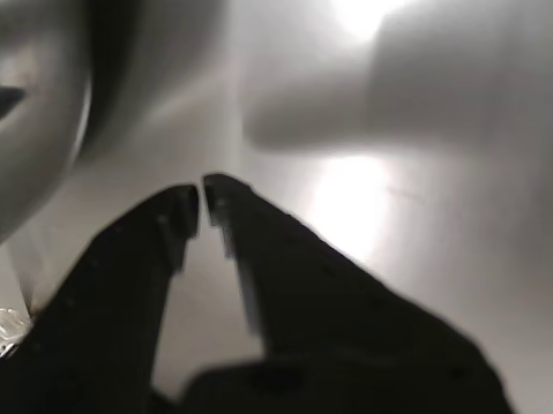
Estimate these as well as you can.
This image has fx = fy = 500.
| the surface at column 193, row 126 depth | 14.1 centimetres |
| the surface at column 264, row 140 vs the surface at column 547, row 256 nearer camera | The surface at column 547, row 256 |
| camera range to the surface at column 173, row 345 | 22.5 centimetres |
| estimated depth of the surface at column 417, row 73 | 10.0 centimetres |
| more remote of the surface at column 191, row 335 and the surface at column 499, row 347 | The surface at column 191, row 335 |
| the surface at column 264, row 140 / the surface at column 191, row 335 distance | 11.3 centimetres |
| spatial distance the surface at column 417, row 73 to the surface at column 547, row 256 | 5.5 centimetres |
